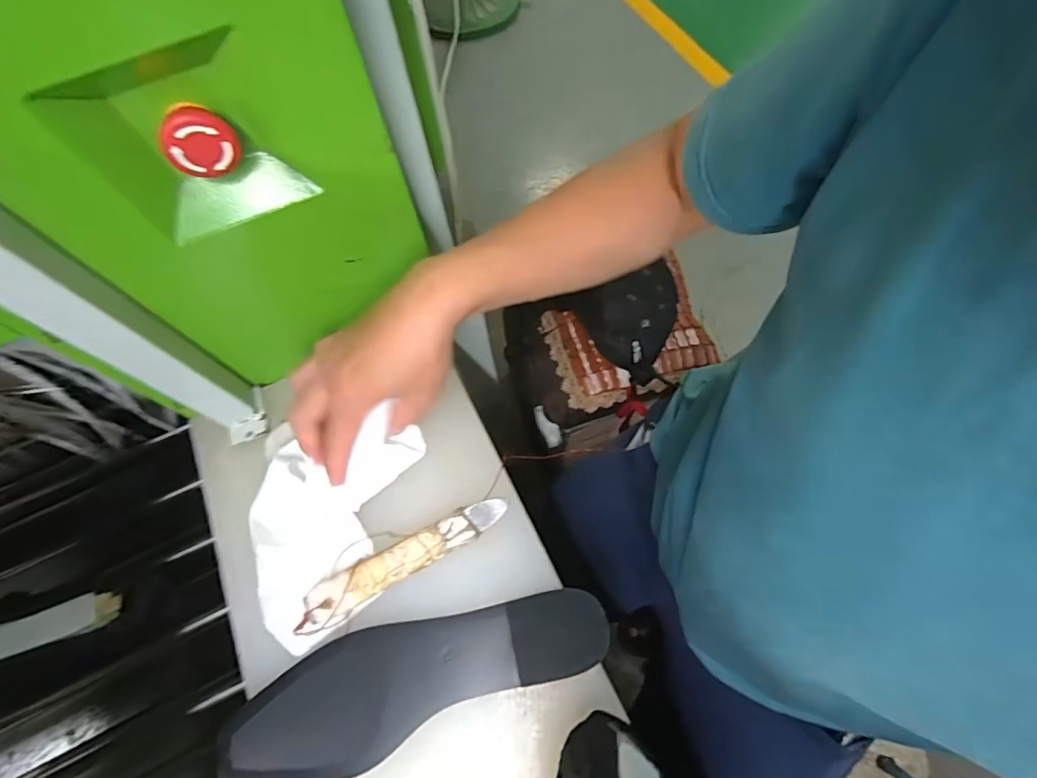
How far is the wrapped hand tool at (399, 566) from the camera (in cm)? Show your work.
Edge pixels: (294, 631), (502, 499)
Actual size across the view ≈ 19.2 cm
Size in the image = √((502 − 294)² + (631 − 499)²) = 246 px
Focal length ≈ 480 px
Depth = focal length × actual size ÷ size in the image = 480 × 19.2 ÷ 246 = 37.5 cm
